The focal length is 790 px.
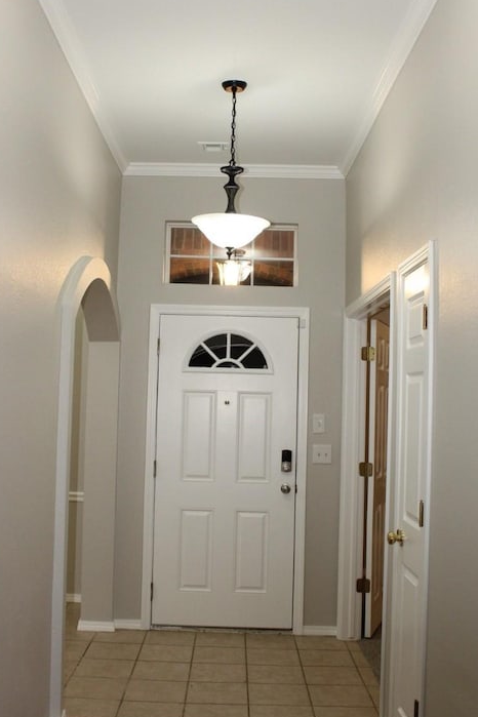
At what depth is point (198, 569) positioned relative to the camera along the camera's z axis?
5.11m

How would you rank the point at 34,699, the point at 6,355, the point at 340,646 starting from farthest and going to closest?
the point at 340,646, the point at 34,699, the point at 6,355

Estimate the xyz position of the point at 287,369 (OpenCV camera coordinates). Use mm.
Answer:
(315, 71, 5133)

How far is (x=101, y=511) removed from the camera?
5.01 meters

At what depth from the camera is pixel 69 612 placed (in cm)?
531

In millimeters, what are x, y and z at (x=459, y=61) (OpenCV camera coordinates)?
(690, -933, 2442)

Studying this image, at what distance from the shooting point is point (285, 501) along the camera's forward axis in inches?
201

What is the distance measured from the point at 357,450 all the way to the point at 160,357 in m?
1.39

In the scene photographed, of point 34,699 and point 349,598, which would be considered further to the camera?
point 349,598

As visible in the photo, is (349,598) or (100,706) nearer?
(100,706)

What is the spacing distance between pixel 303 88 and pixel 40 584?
99.4 inches

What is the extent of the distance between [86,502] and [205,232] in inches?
82.0

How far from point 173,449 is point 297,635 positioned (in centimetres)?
139

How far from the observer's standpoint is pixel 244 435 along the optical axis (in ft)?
16.9

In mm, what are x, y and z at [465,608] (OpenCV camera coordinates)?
(648, 716, 2326)

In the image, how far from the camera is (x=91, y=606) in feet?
16.4

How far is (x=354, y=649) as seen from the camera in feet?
15.8

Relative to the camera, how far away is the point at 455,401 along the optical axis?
2.47 metres

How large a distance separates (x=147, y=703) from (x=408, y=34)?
324 centimetres

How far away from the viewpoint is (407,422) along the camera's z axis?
3.25m

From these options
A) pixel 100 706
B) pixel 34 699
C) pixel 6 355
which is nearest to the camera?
pixel 6 355

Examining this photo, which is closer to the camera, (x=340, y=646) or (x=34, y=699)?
(x=34, y=699)

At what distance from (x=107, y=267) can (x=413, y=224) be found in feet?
6.27
